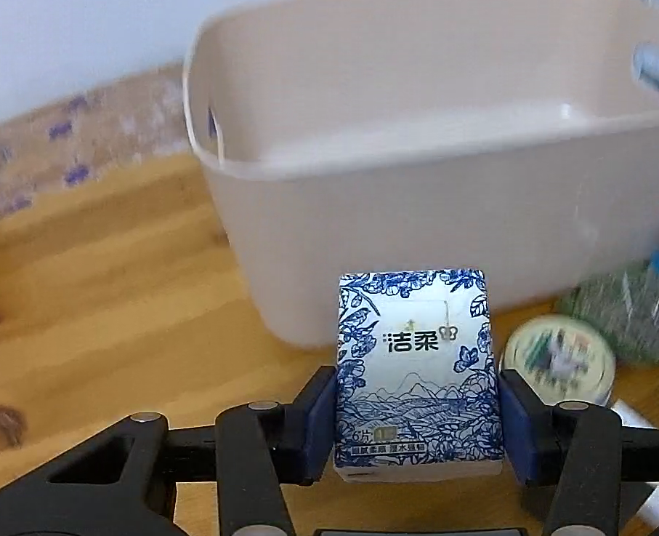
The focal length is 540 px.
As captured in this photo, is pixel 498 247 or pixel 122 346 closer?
pixel 498 247

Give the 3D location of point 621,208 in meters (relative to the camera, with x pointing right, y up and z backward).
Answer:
(0.135, 0.028, -0.225)

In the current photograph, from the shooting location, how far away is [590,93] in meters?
0.381

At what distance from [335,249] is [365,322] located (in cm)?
6.2

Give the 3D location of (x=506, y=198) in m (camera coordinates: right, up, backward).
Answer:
(0.069, 0.027, -0.202)

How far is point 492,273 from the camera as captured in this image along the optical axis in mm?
241

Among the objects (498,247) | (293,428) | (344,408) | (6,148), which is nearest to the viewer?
(293,428)

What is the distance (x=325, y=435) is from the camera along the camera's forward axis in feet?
0.410

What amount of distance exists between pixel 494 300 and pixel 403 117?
190 millimetres

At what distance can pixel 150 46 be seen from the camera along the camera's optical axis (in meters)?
0.555

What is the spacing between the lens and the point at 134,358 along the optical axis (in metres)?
0.285

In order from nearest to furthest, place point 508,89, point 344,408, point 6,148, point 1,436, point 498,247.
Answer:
point 344,408 → point 498,247 → point 1,436 → point 508,89 → point 6,148

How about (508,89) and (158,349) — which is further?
(508,89)

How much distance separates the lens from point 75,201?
398 mm

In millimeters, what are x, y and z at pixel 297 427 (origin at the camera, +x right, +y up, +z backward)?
(-7, -33, -110)

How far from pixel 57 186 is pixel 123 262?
0.465ft

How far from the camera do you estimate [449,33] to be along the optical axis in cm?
35.7

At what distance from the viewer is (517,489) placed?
0.688 ft

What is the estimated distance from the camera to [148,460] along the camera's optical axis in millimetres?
83

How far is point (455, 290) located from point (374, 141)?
0.261m

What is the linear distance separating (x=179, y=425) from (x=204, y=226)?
0.481ft

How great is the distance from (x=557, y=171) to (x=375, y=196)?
2.88 inches

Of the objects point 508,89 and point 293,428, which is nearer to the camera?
point 293,428
